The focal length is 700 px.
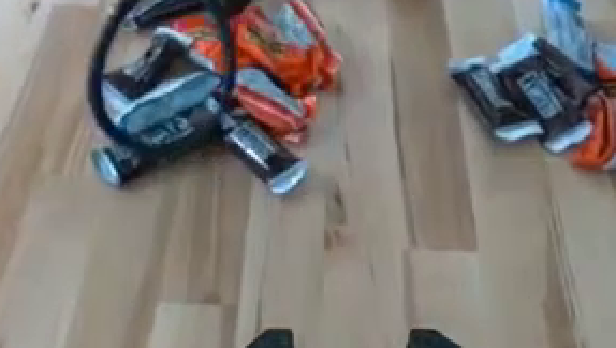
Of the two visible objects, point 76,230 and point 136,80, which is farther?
point 136,80

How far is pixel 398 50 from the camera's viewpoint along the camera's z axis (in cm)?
51.4

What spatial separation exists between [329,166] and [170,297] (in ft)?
0.428

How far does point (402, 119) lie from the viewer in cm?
46.6

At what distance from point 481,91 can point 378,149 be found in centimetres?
8.2

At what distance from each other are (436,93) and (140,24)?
221mm

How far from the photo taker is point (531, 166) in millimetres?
441

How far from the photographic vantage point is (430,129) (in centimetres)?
46.1

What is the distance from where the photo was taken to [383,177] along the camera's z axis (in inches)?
17.01

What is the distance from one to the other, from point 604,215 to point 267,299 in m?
0.208

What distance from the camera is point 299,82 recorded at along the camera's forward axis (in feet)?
1.531

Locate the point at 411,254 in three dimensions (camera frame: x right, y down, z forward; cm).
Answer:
(5.8, 4.6, 39.3)

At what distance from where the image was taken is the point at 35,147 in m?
0.443

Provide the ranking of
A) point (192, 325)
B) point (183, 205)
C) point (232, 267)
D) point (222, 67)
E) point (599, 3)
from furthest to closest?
point (599, 3)
point (222, 67)
point (183, 205)
point (232, 267)
point (192, 325)

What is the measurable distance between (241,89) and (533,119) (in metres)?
0.189

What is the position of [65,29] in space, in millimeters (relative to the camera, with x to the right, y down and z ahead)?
(-180, -106, 524)

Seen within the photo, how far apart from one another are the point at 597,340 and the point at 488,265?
69 mm

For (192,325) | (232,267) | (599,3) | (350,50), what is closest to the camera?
(192,325)

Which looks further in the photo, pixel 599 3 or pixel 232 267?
pixel 599 3

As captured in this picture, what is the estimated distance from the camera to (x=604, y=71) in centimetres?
47.6

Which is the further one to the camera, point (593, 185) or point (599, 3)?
point (599, 3)

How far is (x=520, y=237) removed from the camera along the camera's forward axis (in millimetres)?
403

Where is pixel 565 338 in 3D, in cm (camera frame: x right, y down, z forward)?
(13.5, 8.6, 36.0)
